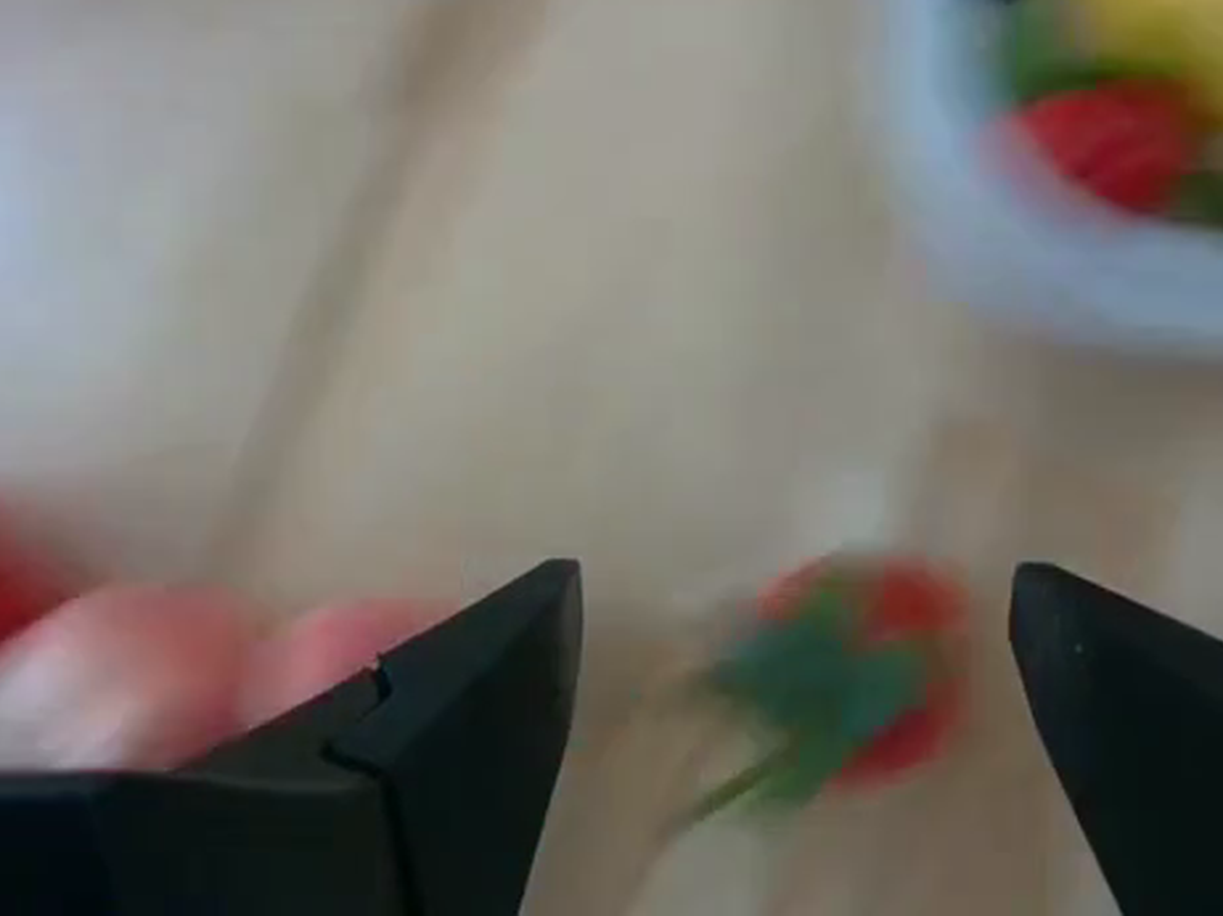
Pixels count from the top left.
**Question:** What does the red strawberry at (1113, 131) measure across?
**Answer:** about 17 mm

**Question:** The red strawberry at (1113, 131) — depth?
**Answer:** about 132 mm

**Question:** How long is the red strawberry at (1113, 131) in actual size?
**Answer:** about 24 mm

